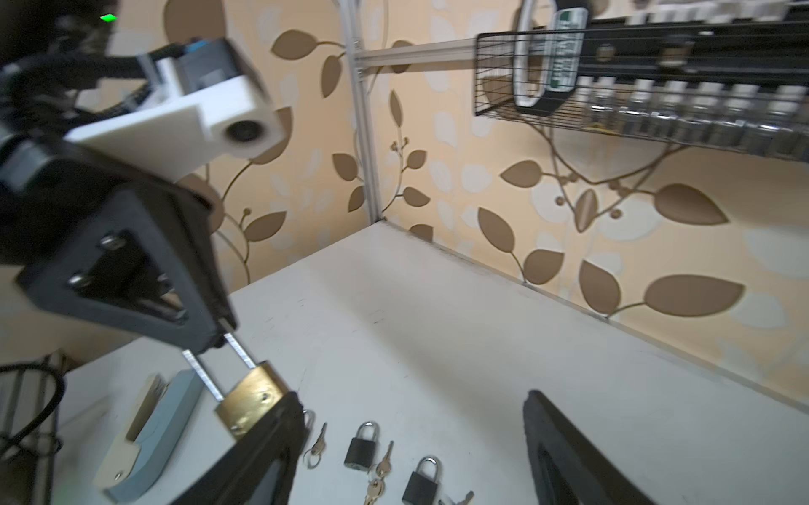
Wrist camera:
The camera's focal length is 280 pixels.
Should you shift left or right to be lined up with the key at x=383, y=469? Left.
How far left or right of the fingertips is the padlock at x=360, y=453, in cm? Left by 6.4 centimeters.
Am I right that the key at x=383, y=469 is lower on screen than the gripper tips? Yes.
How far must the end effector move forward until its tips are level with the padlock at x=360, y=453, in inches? 5.6 inches.
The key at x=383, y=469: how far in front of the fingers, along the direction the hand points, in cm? 12.9 centimeters.
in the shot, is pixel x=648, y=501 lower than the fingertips Yes.
